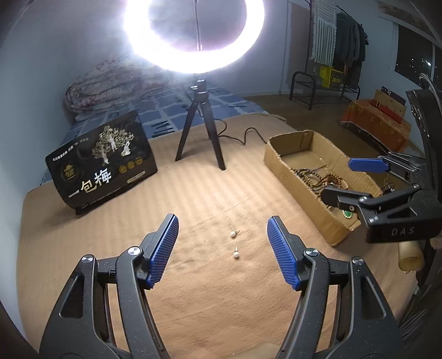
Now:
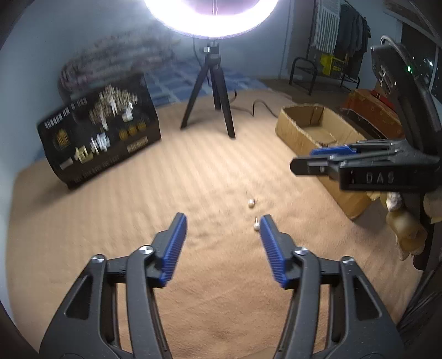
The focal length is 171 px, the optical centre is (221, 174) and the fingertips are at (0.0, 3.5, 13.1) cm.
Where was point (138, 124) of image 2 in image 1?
[135, 159]
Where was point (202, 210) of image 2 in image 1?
[190, 239]
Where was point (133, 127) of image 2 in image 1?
[131, 162]
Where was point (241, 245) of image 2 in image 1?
[222, 270]
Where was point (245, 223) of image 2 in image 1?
[227, 251]
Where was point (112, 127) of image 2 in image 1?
[112, 162]
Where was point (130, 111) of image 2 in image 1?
[127, 147]
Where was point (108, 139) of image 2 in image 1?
[109, 172]
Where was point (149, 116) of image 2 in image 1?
[145, 151]
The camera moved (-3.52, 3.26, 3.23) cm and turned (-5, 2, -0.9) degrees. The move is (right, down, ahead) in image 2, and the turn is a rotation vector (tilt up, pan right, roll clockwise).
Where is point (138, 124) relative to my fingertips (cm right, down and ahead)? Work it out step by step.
Match in image 1: (135, 159)
Lens distortion: too large to triangulate
Depth ≈ 28.9 cm
Right of the camera ≈ -15.8 cm
Down from the camera ≈ -9.4 cm
From the fingertips = (right, down, depth) - fingertips = (-15.8, -9.4, 28.9) - (0.0, 3.5, 13.1) = (-15.8, -12.9, 15.8) cm
Between the fingers? no
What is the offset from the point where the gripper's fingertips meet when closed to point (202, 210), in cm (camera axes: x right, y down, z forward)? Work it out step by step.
Match in image 1: (190, 239)
Lens distortion: too large to triangulate
Depth ≈ 23.9 cm
Right of the camera = (x - centre x) × depth / focal length = (202 - 221) × 23.9 / 171 = -2.7 cm
Down from the camera = (y - centre y) × depth / focal length = (210 - 174) × 23.9 / 171 = 5.0 cm
From the fingertips = (right, down, depth) - fingertips = (-2.7, 5.0, 23.9) - (0.0, 3.5, 13.1) = (-2.7, 1.5, 10.8) cm
Between the fingers? no
